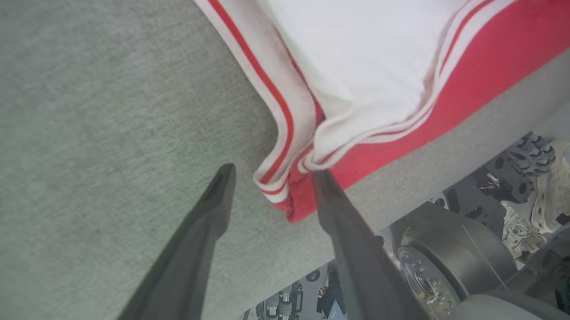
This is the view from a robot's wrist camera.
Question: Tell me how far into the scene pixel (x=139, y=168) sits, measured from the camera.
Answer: It's about 105mm away.

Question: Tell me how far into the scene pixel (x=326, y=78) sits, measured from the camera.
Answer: It's about 99mm away.

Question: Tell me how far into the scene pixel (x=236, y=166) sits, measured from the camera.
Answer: It's about 117mm away.

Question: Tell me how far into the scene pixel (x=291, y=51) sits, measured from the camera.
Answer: It's about 97mm away.

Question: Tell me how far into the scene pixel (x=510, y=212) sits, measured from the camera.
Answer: It's about 558mm away.

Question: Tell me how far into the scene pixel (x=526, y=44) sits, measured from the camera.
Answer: It's about 133mm away.

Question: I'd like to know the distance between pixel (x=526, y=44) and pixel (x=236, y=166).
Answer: I get 201mm.

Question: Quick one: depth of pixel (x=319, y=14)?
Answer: Roughly 96mm from the viewpoint.

